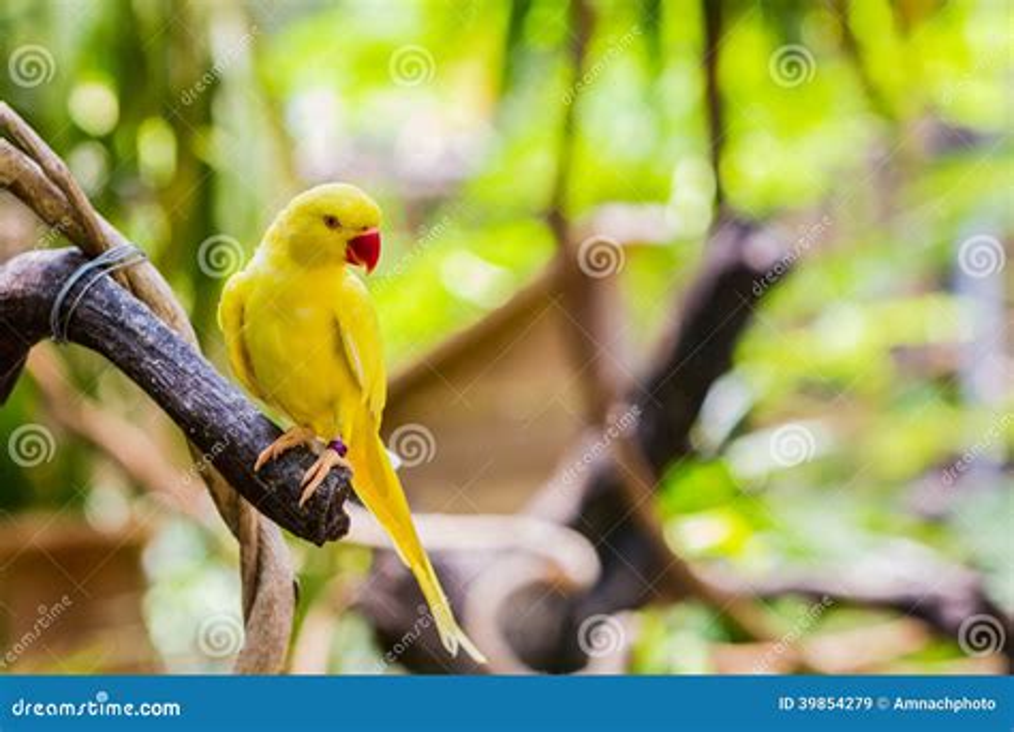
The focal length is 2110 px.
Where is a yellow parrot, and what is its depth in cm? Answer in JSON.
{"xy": [326, 360], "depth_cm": 140.4}
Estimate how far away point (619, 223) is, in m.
1.85
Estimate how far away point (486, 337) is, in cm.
186.7
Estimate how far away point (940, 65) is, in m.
1.83
